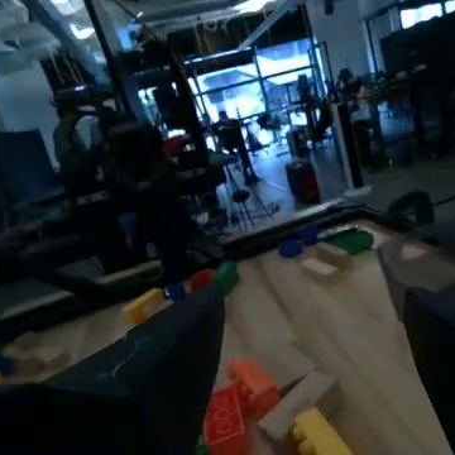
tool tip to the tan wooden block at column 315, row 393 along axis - 18 cm
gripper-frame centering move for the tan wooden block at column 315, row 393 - right by 2 cm / down by 20 cm
